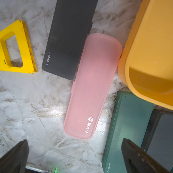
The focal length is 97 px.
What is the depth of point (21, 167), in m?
0.083
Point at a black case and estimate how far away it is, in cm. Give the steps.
Location: (68, 37)
Endpoints: (49, 31), (85, 40)
Span in pixels = sqrt((85 - 49)^2 + (40 - 31)^2) = 37 px
Real span ≈ 6.8 cm
Distance = focal length * real span / span in pixels = 97 * 6.8 / 37 = 17.8 cm
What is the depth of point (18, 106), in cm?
23.8
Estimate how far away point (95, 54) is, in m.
0.198
